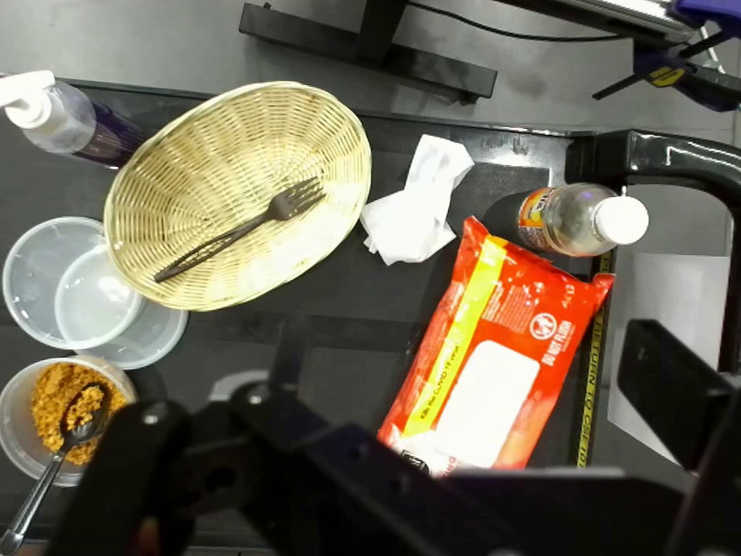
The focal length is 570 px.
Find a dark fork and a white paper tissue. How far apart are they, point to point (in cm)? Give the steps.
Dark fork: at (293, 201), depth ≈ 52.2 cm
White paper tissue: at (404, 218), depth ≈ 52.0 cm
Difference in the image plane ≈ 10.3 cm
Depth difference = 52.2 − 52.0 = 0.2 cm
Total distance = √(difference in the image plane² + depth difference²) = √(10.3² + 0.2²) = 10.3 cm
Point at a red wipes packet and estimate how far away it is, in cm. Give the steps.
Location: (475, 400)
Edges: (424, 334), (559, 390)
Size in the image = √((559 − 424)² + (390 − 334)²) = 146 px
True size ≈ 13.2 cm
Depth = focal length × true size / size in the image = 570 × 13.2 / 146 = 51.5 cm
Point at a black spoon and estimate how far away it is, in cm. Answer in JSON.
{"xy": [84, 431], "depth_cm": 51.0}
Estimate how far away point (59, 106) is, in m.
0.34
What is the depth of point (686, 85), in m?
0.62
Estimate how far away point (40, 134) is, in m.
0.35
